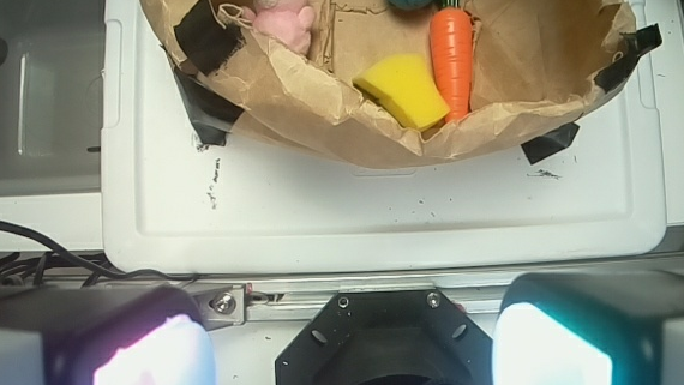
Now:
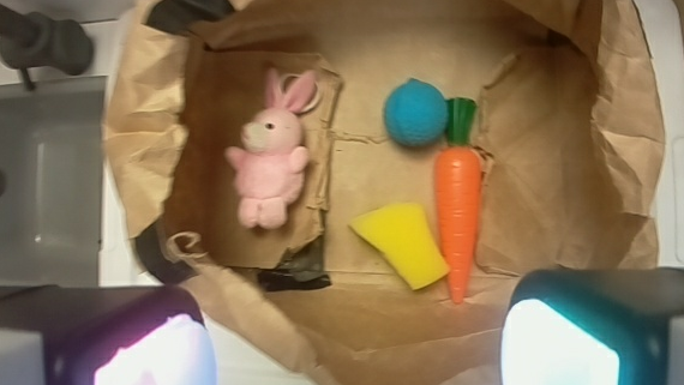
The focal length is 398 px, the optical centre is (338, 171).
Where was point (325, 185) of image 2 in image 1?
[330, 47]
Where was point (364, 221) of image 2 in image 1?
[371, 71]
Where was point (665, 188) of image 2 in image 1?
hidden
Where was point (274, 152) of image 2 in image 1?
[284, 8]
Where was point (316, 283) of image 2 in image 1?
hidden
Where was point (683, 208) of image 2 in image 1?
[643, 67]
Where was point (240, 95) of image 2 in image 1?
out of view
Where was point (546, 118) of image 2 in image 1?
out of view
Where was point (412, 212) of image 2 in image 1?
[414, 61]
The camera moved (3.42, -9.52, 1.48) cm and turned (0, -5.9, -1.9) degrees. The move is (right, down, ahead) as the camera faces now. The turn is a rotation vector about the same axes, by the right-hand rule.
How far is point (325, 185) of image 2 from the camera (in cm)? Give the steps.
In image 1: (330, 47)
Lens distortion: small
Without the rotation = (330, 47) rotated by (0, 5.9, 1.9) degrees = (375, 47)
Disparity in y = 47 − 185 = -138 px
Pixels from centre = 47 − 171 = -124 px
Depth = (focal length × move down − pixels from centre × move ahead) / disparity = (398 × (-9.52) − (-124) × 1.48) / (-138) = (-3788.96 − (-183.52)) / (-138) = -3605.44 / (-138) = 26.1 cm
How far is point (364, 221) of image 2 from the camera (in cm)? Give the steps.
In image 1: (371, 71)
Lens distortion: small
Without the rotation = (371, 71) rotated by (0, 5.9, 1.9) degrees = (416, 71)
Disparity in y = 71 − 221 = -150 px
Pixels from centre = 71 − 171 = -100 px
Depth = (focal length × move down − pixels from centre × move ahead) / disparity = (398 × (-9.52) − (-100) × 1.48) / (-150) = (-3788.96 − (-148)) / (-150) = -3640.96 / (-150) = 24.3 cm
